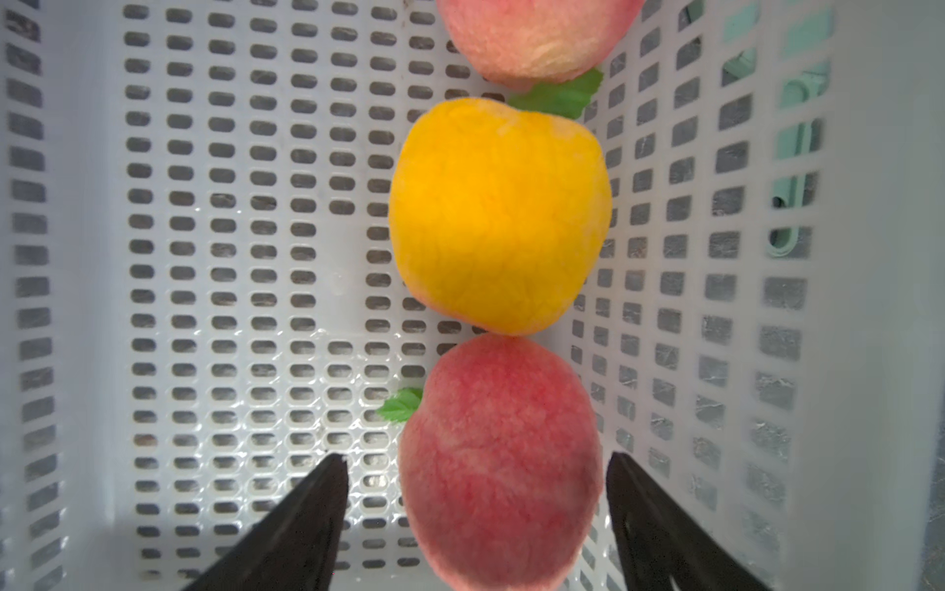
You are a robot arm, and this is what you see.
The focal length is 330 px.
How far ahead, along the approach direction, is the green leaf near [398, 409] from the gripper fingers?
Answer: about 0.043 metres
How far ahead, along the approach direction, is the yellow fruit near [500, 189] from the gripper fingers?
Answer: about 0.022 metres
Must the jaws be moved left so they line up with the green leaf near [398, 409]? True or false?
Answer: true
Across and up/down, how far is the yellow fruit near [500, 189] from where the TCP is pointing?
Answer: right by 0.006 metres and up by 0.071 metres
